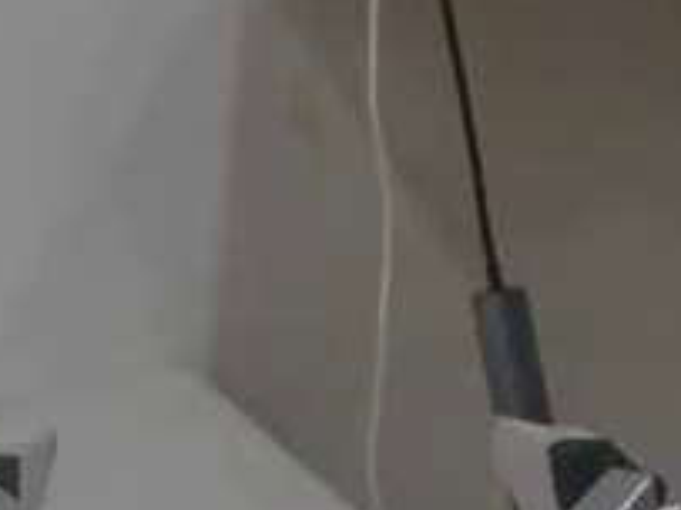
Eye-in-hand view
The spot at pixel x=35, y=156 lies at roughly 0.64 metres from the camera.
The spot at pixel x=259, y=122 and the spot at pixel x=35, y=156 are 0.15 metres apart.
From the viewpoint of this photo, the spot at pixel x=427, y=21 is 0.75 metres away.
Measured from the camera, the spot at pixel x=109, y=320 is 0.68 metres away.
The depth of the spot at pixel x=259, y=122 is 0.70 metres.
